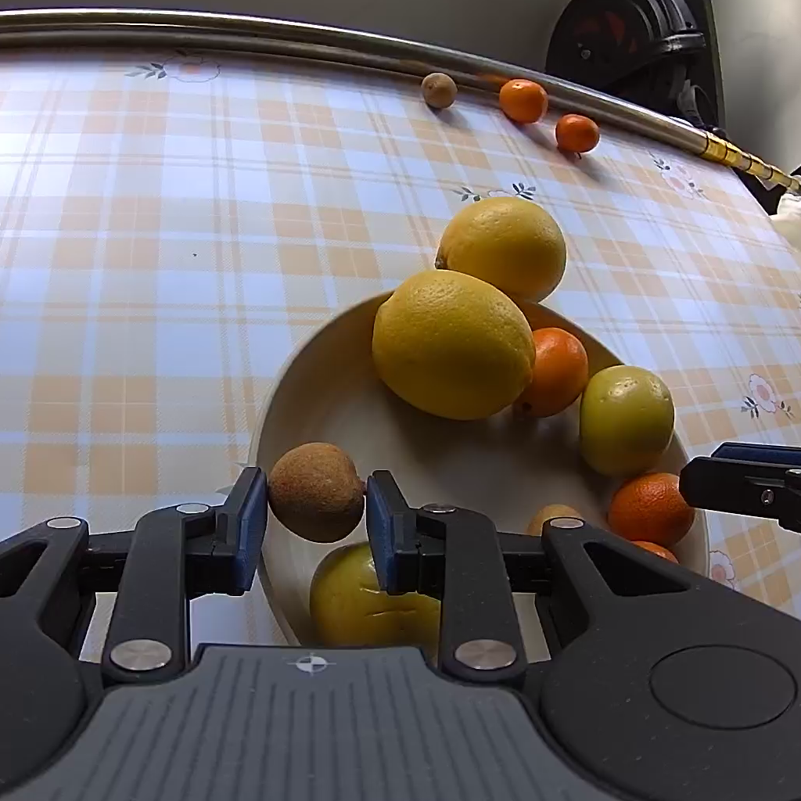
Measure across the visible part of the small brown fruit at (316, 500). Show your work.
Real size: about 2.6 cm
Endpoints: (316, 443), (316, 541)
Size in pixels = 541 - 443 = 98 px
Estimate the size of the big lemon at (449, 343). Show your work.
Real size: about 6.2 cm
Endpoints: (386, 301), (521, 391)
Size in pixels = sqrt((521 - 386)^2 + (391 - 301)^2) = 162 px
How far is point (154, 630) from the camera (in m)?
0.066
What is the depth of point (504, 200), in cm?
26.3
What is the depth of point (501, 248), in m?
0.252
